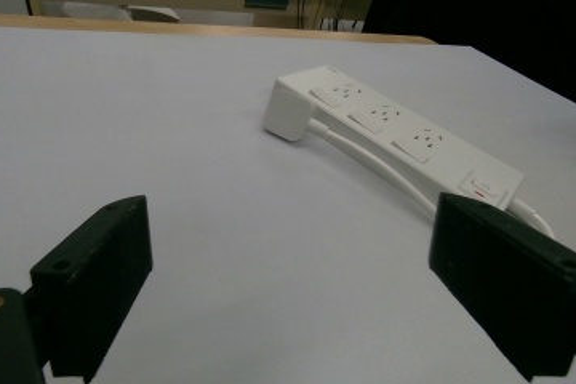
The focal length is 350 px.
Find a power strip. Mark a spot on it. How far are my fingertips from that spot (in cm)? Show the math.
Where the fingertips would meet: at (282, 215), depth: about 11.4 cm
Power strip: at (452, 168), depth: about 26.8 cm
Ahead = object depth - fingertip depth = 26.8 - 11.4 = 15.4 cm
Right of the fingertips: about 14.5 cm
Down from the fingertips: about -2.6 cm
Distance = sqrt(ahead^2 + right^2 + down^2) = sqrt(15.4^2 + 14.5^2 + (-2.6)^2) = 21.3 cm
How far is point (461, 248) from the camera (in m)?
0.09
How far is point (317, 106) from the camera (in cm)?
30.2
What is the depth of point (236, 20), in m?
1.82
